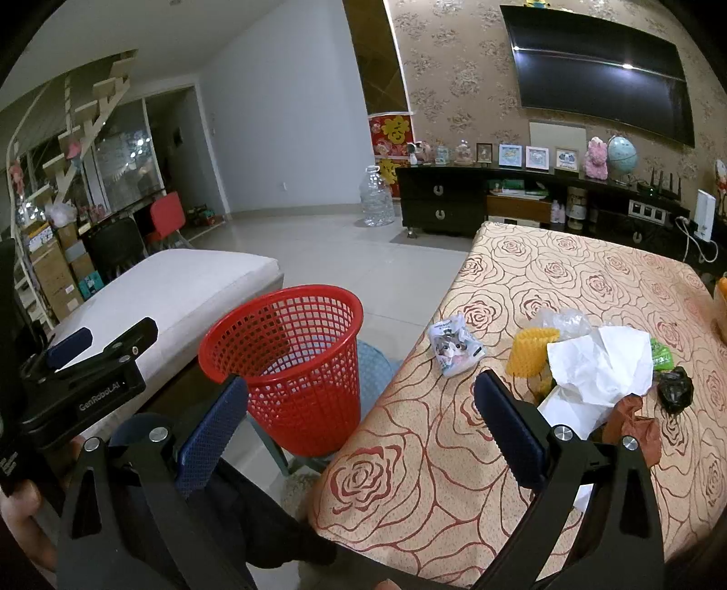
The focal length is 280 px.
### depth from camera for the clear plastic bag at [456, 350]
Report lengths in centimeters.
29.5

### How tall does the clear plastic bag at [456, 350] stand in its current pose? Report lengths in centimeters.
3.6

